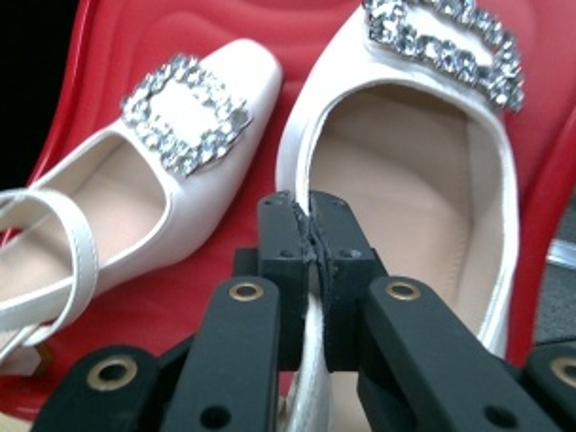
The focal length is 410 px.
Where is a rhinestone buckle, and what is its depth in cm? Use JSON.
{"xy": [188, 154], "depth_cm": 16.7}
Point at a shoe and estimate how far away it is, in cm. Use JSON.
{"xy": [137, 194], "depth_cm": 20.5}
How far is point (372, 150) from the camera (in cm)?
17.2
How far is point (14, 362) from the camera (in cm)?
21.7
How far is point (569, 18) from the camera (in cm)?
15.8
